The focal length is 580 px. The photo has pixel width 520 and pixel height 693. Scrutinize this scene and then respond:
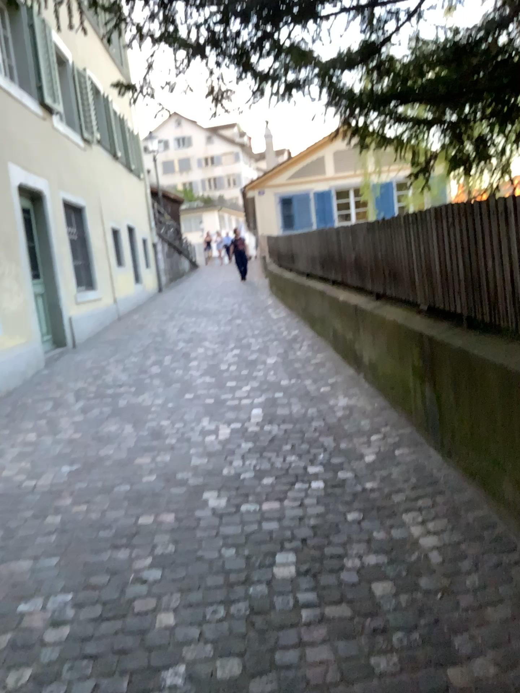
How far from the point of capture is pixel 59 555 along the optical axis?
273 cm

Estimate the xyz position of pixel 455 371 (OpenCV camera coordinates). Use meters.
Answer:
(1.00, 0.16, 2.95)

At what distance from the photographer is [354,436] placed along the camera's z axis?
157 inches

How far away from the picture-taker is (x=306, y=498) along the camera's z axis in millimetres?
3145

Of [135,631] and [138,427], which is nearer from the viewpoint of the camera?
[135,631]

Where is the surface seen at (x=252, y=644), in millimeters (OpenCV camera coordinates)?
(-24, 1076, 2043)

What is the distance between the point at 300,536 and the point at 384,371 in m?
1.94

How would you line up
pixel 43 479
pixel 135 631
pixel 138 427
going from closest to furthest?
pixel 135 631 → pixel 43 479 → pixel 138 427

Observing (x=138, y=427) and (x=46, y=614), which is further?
(x=138, y=427)

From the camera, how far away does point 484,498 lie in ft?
9.09

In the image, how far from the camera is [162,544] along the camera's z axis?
276 centimetres

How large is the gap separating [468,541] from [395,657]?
794 millimetres

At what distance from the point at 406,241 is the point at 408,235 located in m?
0.08

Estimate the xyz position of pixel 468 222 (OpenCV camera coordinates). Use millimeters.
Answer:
(1002, -559, 2771)

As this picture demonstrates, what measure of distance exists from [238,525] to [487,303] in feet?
5.34

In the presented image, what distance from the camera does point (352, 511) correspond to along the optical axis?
2.95 metres

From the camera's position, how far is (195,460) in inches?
149

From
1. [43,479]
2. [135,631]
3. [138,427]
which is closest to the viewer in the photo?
[135,631]

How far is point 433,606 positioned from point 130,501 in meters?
1.75

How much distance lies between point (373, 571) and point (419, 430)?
144cm

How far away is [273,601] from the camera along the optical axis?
228 centimetres

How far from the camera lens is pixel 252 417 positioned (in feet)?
14.9
